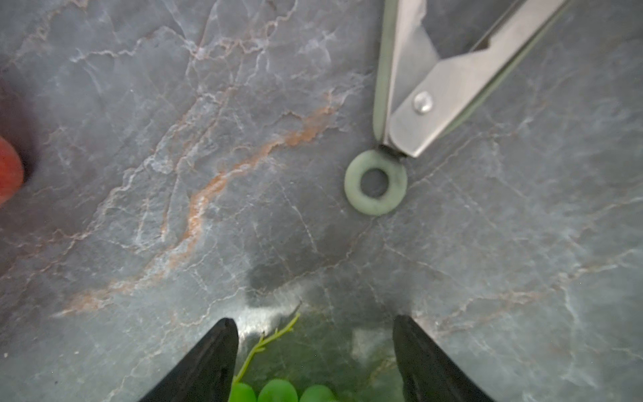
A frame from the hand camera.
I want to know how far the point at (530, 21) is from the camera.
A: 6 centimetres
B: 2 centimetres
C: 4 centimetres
A
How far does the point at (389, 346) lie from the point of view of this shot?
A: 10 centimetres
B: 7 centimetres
A
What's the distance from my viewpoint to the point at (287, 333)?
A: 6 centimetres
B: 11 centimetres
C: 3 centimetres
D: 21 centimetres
B
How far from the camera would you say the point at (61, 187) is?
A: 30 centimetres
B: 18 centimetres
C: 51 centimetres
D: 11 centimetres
D
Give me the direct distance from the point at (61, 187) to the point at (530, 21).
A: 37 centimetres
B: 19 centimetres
B
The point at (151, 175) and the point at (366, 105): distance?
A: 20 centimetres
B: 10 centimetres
B
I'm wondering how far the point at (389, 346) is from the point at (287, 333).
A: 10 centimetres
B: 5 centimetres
B
